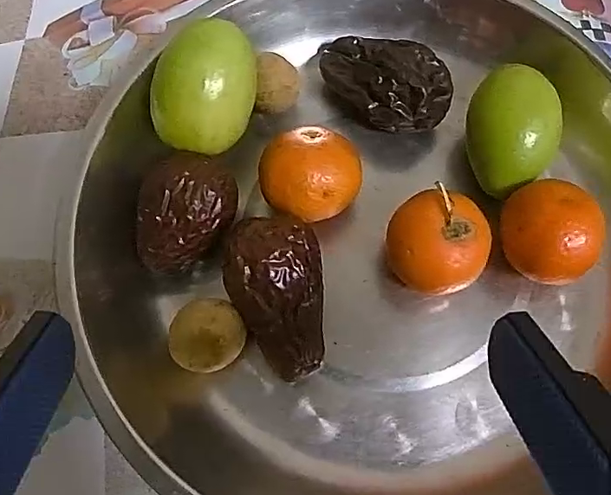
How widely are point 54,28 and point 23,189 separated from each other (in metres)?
0.094

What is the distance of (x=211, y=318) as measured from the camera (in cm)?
16.9

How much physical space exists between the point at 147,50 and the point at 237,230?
86 mm

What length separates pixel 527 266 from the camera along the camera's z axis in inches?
6.92

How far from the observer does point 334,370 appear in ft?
0.601

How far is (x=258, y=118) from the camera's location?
216 mm

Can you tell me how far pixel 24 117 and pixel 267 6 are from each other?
0.126 m

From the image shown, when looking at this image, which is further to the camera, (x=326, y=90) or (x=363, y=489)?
(x=326, y=90)

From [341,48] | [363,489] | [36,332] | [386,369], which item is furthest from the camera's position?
[341,48]

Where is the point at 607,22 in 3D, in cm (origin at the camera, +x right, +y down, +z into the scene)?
(16.3, -11.3, 23.1)

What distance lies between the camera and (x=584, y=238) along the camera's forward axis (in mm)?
163

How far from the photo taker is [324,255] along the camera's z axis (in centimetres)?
19.8

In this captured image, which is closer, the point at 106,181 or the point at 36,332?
the point at 36,332

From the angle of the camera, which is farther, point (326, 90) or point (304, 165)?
point (326, 90)

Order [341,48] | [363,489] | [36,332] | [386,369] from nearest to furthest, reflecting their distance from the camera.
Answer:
[36,332] → [363,489] → [386,369] → [341,48]

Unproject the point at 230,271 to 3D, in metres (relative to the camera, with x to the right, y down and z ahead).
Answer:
(-0.024, 0.008, 0.169)

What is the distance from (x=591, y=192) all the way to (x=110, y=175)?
0.192 metres

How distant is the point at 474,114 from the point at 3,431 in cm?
18.1

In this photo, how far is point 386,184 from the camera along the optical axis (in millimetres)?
208

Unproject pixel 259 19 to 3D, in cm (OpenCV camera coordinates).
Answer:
(-1.9, -9.6, 21.0)

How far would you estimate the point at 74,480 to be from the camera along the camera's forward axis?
0.167 meters

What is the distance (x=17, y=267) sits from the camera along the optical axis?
0.643ft

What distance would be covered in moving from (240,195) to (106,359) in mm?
84
